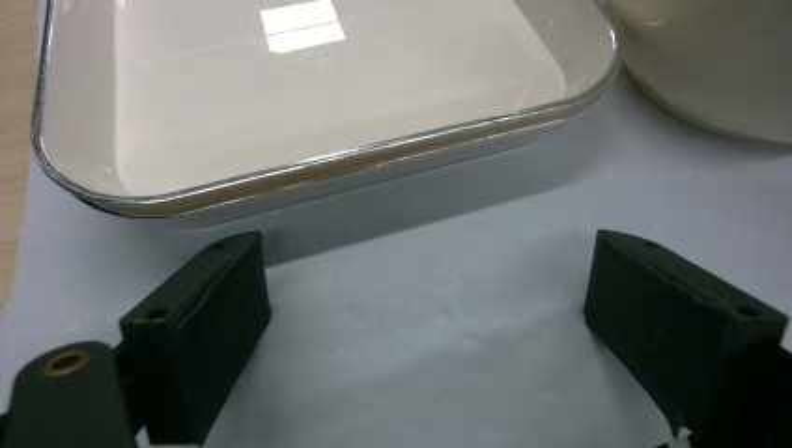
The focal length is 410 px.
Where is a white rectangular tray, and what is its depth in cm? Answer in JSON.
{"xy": [318, 92], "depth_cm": 14.4}
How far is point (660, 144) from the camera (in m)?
0.144
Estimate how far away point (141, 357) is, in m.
0.062
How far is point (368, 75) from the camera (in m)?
0.148
